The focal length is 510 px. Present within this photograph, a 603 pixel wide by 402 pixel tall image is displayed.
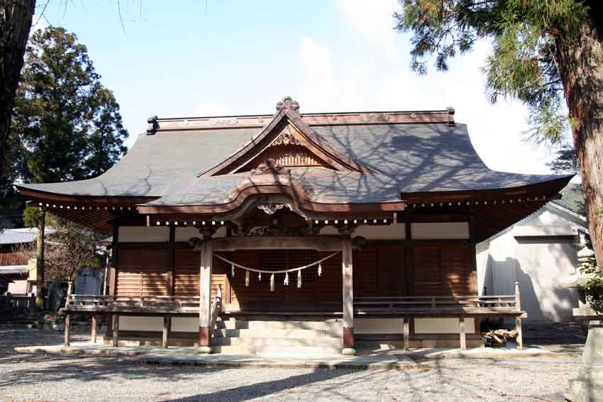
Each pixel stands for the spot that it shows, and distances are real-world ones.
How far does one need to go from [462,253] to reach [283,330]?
4.98m

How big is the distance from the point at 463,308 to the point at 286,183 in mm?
5199

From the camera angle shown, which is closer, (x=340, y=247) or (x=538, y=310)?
(x=340, y=247)

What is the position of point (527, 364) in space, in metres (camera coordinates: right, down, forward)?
(4.43, 3.21, 10.09)

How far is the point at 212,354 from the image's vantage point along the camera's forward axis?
11.6 m

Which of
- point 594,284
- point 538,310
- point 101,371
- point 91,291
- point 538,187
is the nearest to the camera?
point 594,284

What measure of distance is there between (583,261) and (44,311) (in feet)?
75.7

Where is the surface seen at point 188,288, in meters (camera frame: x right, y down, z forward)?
(-3.05, 2.37, 13.88)

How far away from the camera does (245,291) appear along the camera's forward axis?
1367 centimetres

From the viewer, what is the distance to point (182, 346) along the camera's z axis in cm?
1348

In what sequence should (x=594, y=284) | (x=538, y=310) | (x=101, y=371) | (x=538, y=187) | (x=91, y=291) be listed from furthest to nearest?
(x=91, y=291) → (x=538, y=310) → (x=538, y=187) → (x=101, y=371) → (x=594, y=284)

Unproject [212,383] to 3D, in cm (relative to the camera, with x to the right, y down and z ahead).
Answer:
(-145, 298, 837)

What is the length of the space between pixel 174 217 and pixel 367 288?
526cm

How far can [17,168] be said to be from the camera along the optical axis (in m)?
35.0

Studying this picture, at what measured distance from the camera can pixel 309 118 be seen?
18.2 metres

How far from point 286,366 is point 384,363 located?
192 cm

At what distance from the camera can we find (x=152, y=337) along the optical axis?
45.2 feet

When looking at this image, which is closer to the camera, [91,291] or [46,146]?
[46,146]

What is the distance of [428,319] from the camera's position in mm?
12914

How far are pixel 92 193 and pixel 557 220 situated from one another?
795 inches

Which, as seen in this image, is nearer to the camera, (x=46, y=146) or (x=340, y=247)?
(x=340, y=247)

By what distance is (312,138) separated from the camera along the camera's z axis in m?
13.6

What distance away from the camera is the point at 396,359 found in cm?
1062
